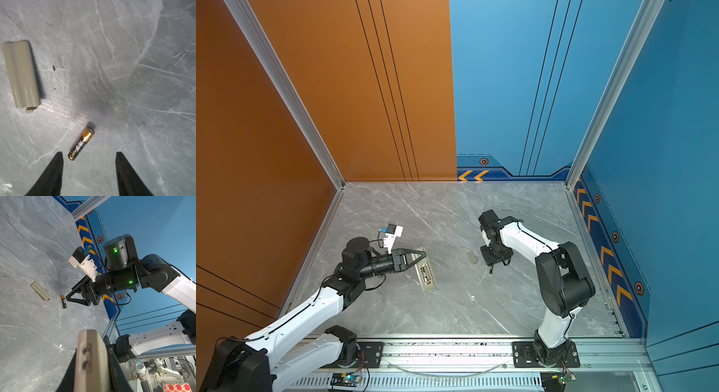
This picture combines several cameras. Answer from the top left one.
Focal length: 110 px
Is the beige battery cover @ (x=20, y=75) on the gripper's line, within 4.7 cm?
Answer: no
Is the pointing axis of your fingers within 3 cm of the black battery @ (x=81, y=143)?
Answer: yes
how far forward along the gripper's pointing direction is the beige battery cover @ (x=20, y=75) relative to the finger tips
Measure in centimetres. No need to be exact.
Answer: 4 cm
